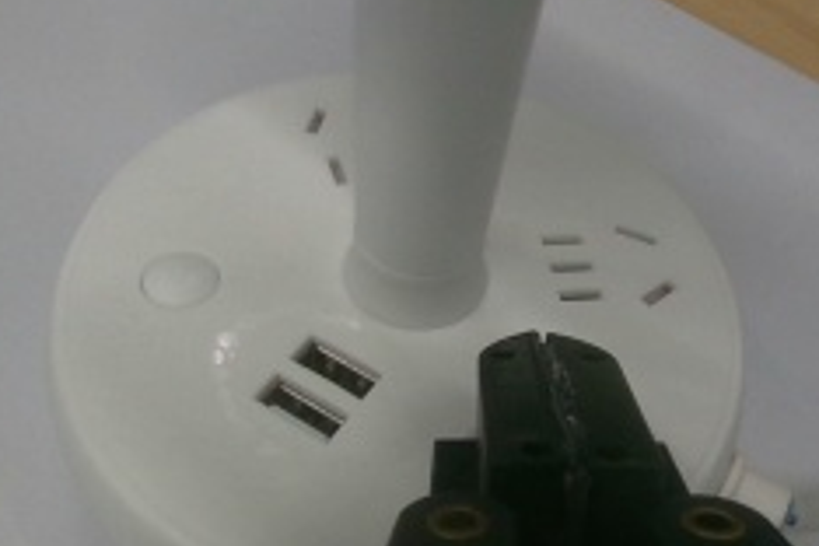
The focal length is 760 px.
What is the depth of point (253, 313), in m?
0.120
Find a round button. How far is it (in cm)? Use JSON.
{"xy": [183, 274], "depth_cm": 12.3}
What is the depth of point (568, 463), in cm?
7.7
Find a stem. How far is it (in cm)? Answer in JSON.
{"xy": [442, 117], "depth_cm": 9.0}
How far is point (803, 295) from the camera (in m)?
0.180
